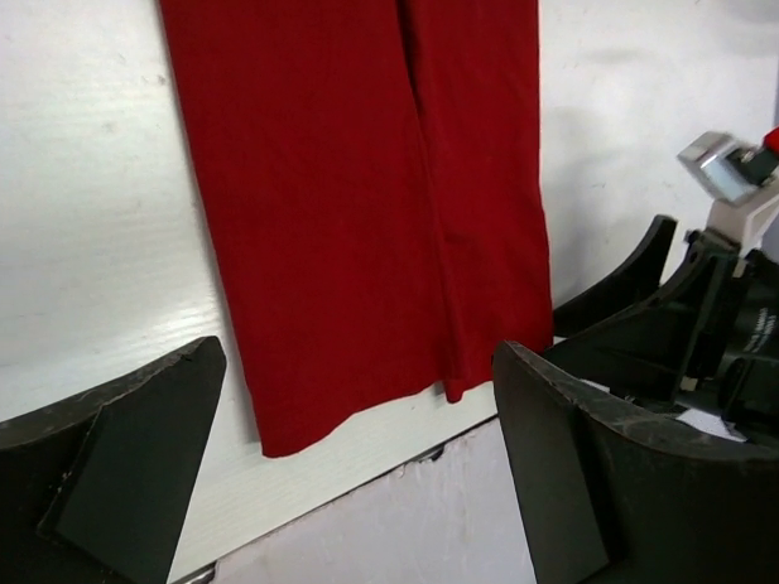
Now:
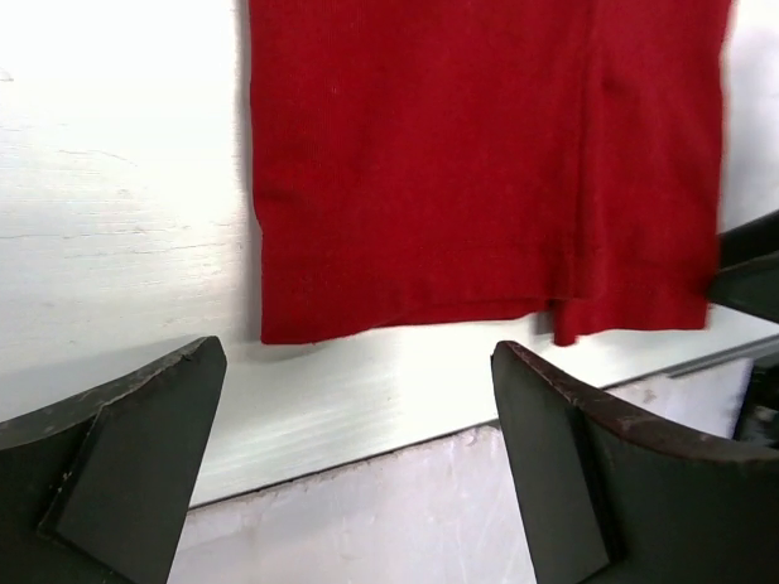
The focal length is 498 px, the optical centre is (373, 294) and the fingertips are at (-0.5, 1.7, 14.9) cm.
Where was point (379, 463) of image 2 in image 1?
[340, 502]
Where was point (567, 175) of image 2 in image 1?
[437, 304]
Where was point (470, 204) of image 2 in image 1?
[379, 338]
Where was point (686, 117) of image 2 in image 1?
[515, 235]
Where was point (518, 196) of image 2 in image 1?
[409, 323]
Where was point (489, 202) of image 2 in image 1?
[391, 333]
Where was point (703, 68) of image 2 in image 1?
[523, 200]
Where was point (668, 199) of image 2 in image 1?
[511, 292]
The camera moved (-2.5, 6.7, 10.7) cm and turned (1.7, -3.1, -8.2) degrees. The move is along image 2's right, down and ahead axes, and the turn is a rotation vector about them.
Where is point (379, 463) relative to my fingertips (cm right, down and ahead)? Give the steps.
Match in image 1: (340, 502)
Lens distortion: small
Corrected for the turn = (340, 502) rotated by (-1.7, 3.1, 8.2) degrees = (336, 514)
Shift in y = 514 - 463 = 51 px
Pixels from centre = 514 - 294 = 220 px
Depth = (focal length * move down - pixels from centre * move ahead) / shift = (498 * 6.7 - 220 * 10.7) / 51 = (3336.6 - 2354) / 51 = 982.6 / 51 = 19.3 cm
Right of the camera = (x - centre x) * depth / focal length = (379 - 373) * 19.3 / 498 = 0.2 cm
Down from the camera = (y - centre y) * depth / focal length = (463 - 294) * 19.3 / 498 = 6.5 cm
From the fingertips = (right, down, depth) - fingertips = (0.2, 6.5, 19.3) - (-0.5, 1.7, 14.9) = (0.7, 4.8, 4.4) cm
Between the fingers? no
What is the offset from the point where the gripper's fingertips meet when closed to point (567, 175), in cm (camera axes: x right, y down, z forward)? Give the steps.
Match in image 1: (437, 304)
Lens distortion: small
Corrected for the turn = (437, 304) rotated by (-1.7, 3.1, 8.2) degrees = (461, 330)
Shift in y = 330 - 175 = 155 px
Pixels from centre = 330 - 294 = 36 px
Depth = (focal length * move down - pixels from centre * move ahead) / shift = (498 * 6.7 - 36 * 10.7) / 155 = (3336.6 - 385.2) / 155 = 2951.4 / 155 = 19.0 cm
Right of the camera = (x - centre x) * depth / focal length = (567 - 373) * 19.0 / 498 = 7.4 cm
Down from the camera = (y - centre y) * depth / focal length = (175 - 294) * 19.0 / 498 = -4.5 cm
From the fingertips = (right, down, depth) - fingertips = (7.4, -4.5, 19.0) - (-0.5, 1.7, 14.9) = (7.9, -6.2, 4.1) cm
Between the fingers? no
